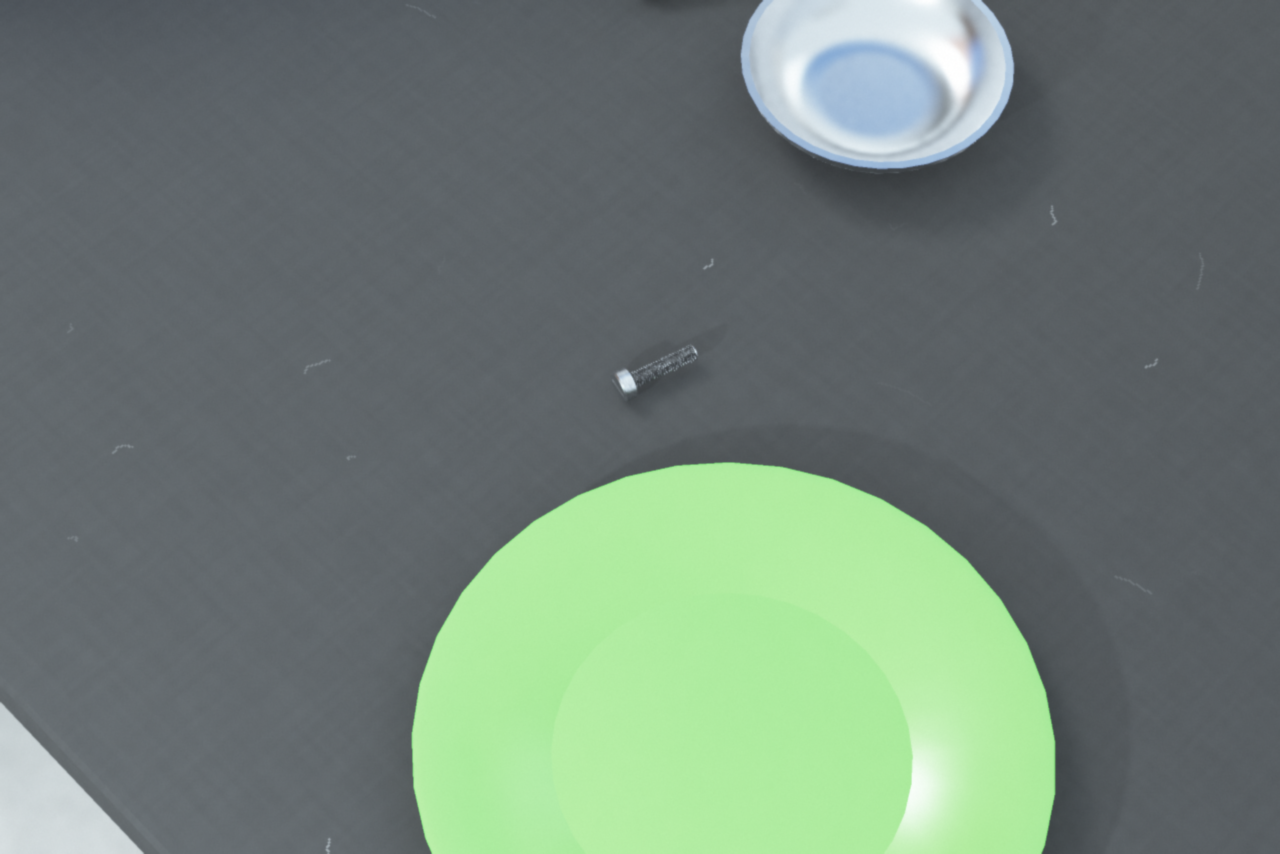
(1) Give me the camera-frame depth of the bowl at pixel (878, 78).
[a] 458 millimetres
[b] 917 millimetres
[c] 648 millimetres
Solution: [b] 917 millimetres
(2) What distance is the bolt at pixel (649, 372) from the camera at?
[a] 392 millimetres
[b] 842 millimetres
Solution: [b] 842 millimetres
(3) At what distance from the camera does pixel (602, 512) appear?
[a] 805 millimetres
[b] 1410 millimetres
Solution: [a] 805 millimetres
